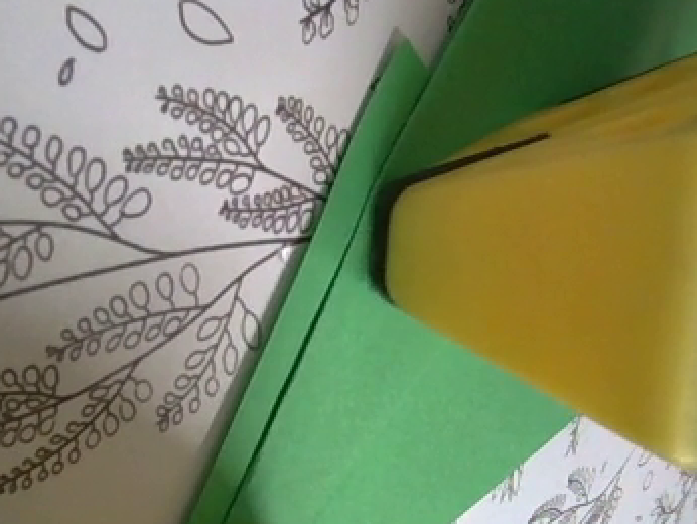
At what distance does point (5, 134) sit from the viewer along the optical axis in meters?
0.060

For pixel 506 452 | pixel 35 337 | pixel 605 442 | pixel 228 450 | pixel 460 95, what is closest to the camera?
pixel 35 337

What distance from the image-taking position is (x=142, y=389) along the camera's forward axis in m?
0.076

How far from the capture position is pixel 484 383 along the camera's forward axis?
0.434 ft

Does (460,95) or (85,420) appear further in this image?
(460,95)

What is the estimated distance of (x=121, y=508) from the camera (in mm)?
77

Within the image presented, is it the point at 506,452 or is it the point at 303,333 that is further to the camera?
the point at 506,452

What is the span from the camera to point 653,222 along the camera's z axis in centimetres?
7.9

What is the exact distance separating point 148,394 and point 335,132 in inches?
1.46

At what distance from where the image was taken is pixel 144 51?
0.069m

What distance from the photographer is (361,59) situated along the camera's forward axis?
0.306 feet

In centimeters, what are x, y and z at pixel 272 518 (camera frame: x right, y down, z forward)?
(-1.0, 3.2, 9.7)

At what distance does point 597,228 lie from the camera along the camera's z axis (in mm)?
82

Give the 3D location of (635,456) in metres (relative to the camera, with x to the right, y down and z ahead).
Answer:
(0.074, 0.051, 0.213)

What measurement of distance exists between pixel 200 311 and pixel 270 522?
0.033 metres

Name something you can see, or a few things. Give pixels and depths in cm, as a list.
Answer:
- layered green strip (405, 387): 11.4 cm

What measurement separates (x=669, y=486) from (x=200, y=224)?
0.215 metres
